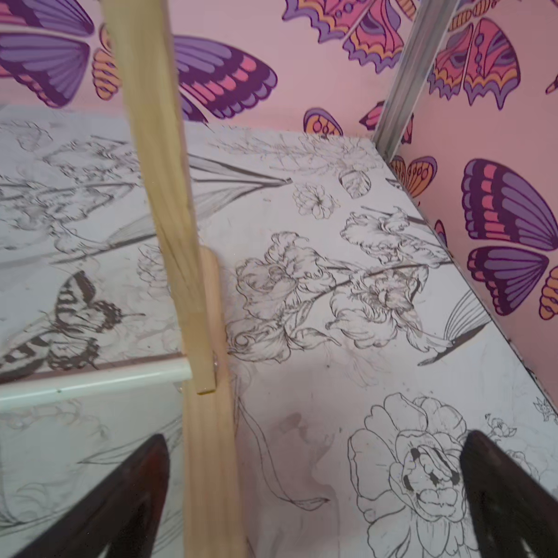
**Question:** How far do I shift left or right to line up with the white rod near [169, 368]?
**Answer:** Around 9.1 centimetres to the left.

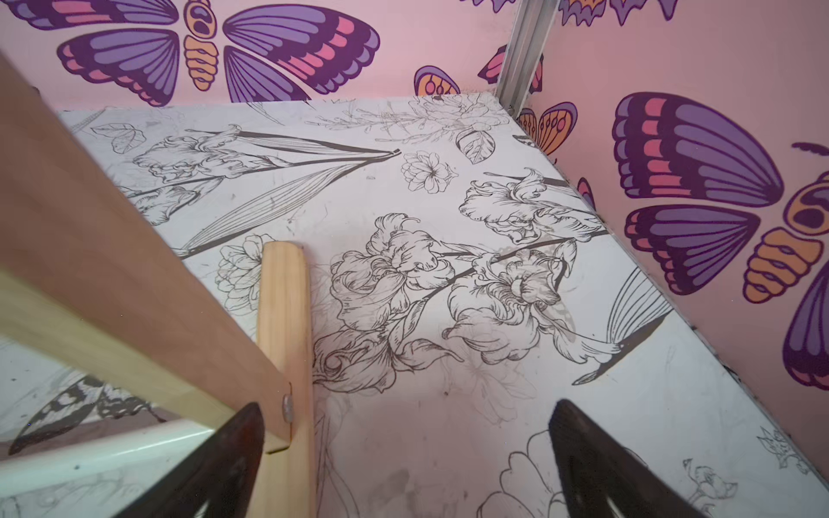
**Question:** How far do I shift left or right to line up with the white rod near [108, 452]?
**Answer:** Around 12.9 centimetres to the left.

